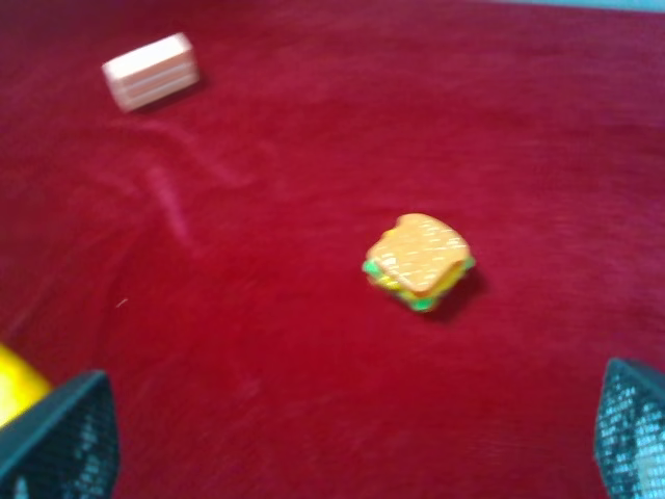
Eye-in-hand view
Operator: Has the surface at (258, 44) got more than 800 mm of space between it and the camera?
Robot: no
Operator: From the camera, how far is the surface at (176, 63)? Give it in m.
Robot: approx. 0.536 m
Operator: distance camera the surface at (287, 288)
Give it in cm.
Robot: approx. 43.3 cm
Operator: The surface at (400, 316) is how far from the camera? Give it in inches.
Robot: approx. 16.3 in
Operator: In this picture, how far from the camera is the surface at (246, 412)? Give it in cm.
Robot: approx. 38.5 cm
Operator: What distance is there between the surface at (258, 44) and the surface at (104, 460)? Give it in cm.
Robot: approx. 53.2 cm
